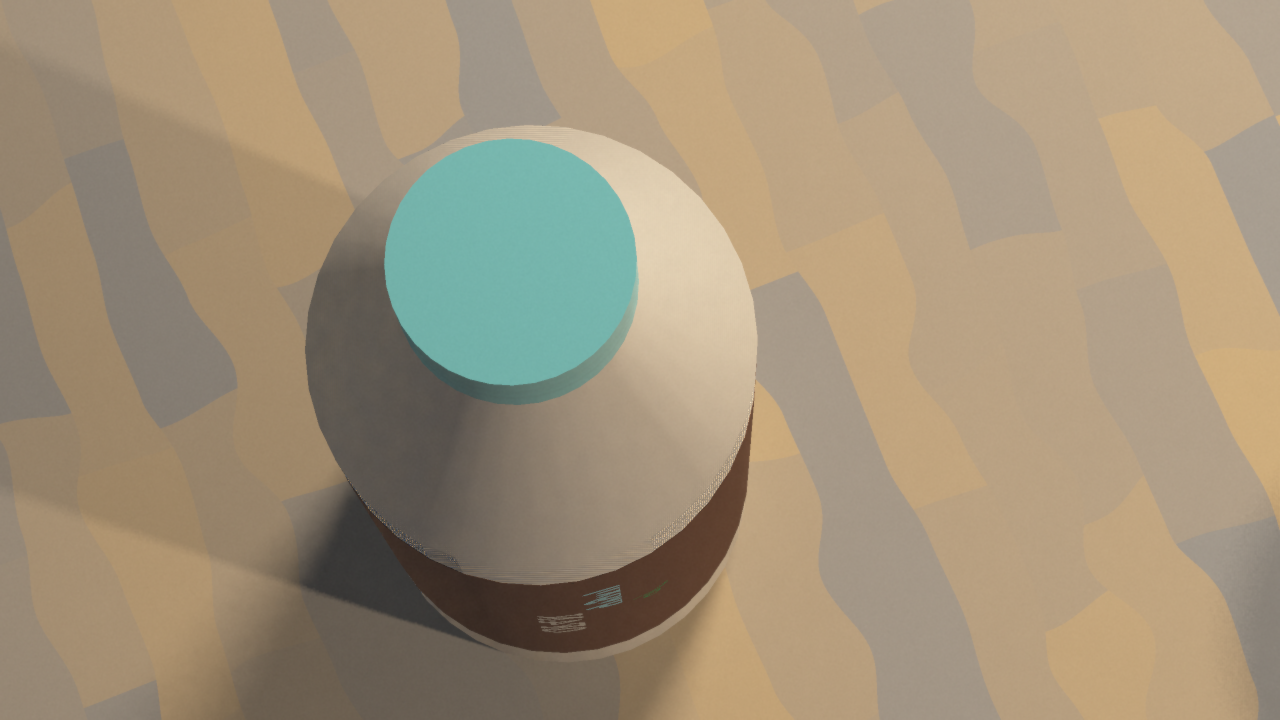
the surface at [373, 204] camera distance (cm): 46.2
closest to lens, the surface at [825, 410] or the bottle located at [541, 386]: bottle located at [541, 386]
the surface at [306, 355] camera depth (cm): 46.3
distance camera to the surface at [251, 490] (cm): 57.7
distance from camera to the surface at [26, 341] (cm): 58.3
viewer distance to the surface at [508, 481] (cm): 44.2
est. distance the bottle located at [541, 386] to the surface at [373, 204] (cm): 5.9
